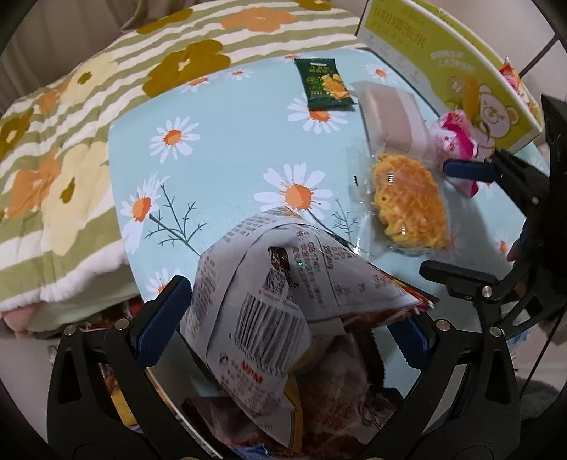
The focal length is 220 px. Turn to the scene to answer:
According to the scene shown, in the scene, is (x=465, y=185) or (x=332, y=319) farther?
(x=465, y=185)

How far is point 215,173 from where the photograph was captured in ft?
0.563

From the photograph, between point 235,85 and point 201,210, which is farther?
point 235,85

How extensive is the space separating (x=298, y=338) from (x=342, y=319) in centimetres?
1.7

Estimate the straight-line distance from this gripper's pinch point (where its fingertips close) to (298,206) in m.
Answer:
0.059

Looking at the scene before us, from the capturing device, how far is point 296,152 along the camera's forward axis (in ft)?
0.605

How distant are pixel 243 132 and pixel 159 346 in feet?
0.580

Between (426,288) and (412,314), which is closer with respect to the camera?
(412,314)

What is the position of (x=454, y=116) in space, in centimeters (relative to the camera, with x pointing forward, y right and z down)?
(15.9, 18.1, -10.6)

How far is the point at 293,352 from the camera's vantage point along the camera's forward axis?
6.5 centimetres

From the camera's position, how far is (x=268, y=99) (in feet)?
0.666

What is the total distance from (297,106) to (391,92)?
0.339 ft

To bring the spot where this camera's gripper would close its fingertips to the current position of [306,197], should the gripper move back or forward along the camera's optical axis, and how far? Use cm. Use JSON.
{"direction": "forward", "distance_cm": 4.2}

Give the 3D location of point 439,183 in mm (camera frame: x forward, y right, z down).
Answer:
(190, 170, -37)

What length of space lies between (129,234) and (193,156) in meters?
0.088

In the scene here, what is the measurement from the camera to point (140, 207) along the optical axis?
0.512ft

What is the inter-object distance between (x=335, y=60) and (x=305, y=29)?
0.575 meters

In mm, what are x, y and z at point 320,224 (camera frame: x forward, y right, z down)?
(166, 29, 6)

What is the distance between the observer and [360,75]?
9.26 inches

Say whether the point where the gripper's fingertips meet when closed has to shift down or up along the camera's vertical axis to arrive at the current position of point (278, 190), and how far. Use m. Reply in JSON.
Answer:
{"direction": "up", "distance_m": 0.056}

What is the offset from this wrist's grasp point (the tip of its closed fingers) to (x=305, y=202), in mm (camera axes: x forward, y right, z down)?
(40, 18, -46)

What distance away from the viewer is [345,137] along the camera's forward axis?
195mm

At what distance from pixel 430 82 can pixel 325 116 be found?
18.1cm

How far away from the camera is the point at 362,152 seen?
0.191m

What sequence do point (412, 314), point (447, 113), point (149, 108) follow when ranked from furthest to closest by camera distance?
point (149, 108) > point (447, 113) > point (412, 314)

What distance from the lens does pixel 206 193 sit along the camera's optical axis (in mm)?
166

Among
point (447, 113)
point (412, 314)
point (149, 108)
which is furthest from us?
point (149, 108)
